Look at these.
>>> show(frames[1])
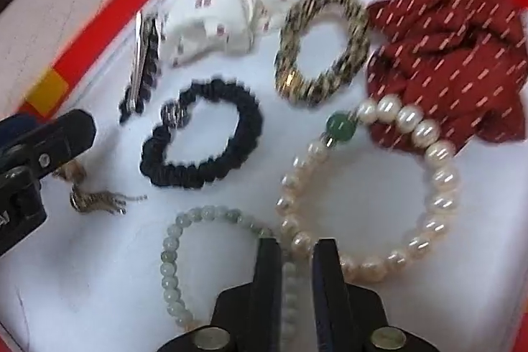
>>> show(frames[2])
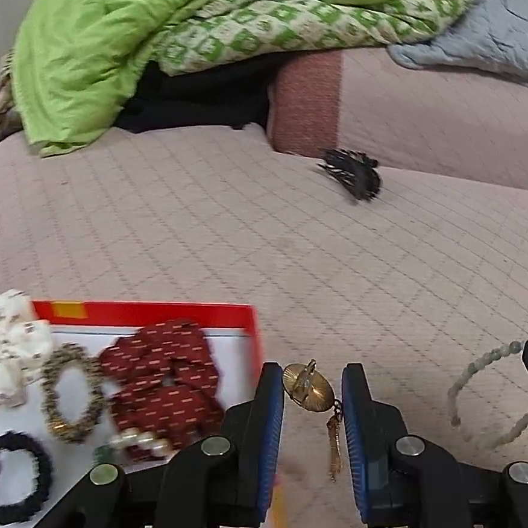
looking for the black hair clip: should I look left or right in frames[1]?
Left.
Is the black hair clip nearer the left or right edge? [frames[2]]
Right.
